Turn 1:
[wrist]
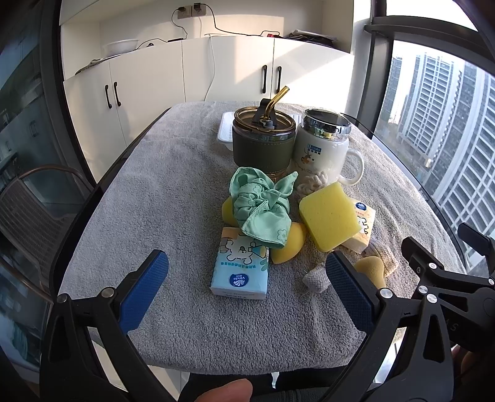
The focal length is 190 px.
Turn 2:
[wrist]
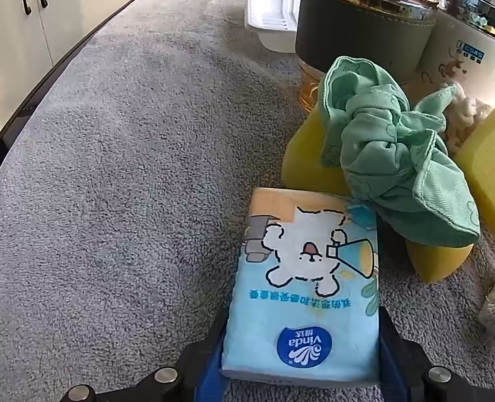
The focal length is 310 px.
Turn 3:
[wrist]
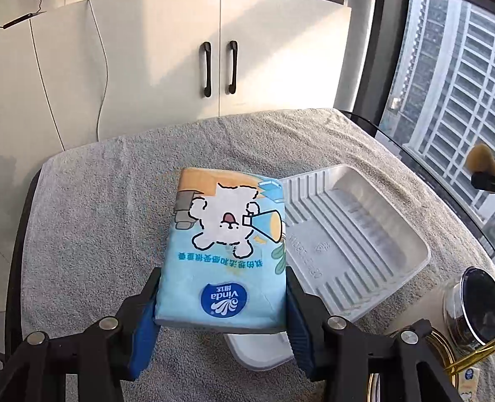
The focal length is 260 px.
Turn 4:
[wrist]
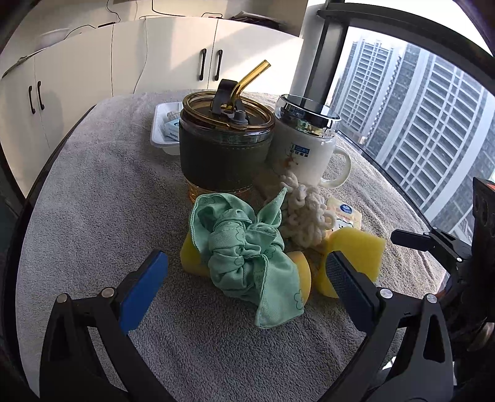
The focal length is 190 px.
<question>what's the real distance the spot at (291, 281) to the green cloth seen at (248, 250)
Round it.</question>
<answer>3 cm</answer>
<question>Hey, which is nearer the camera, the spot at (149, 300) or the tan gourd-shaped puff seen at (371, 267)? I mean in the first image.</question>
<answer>The spot at (149, 300)</answer>
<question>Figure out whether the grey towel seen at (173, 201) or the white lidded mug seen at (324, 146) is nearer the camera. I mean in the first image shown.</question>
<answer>The white lidded mug</answer>
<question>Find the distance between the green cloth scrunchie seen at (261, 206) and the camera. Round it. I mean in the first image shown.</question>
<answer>18 cm</answer>
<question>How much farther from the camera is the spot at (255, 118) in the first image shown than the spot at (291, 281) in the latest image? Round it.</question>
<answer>14 cm</answer>
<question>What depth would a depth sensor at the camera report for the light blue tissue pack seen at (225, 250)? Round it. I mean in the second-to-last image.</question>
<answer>10 cm</answer>
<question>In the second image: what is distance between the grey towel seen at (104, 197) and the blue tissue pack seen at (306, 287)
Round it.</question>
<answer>13 cm</answer>
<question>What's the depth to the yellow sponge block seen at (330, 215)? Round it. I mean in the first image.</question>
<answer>19 cm</answer>
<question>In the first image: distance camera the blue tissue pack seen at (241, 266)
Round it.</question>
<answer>18 cm</answer>
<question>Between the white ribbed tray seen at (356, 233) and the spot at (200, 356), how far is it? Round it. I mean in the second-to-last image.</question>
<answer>24 cm</answer>
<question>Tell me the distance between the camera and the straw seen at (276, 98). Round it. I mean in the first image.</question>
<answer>23 cm</answer>
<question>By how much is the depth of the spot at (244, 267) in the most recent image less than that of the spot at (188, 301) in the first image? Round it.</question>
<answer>6 cm</answer>
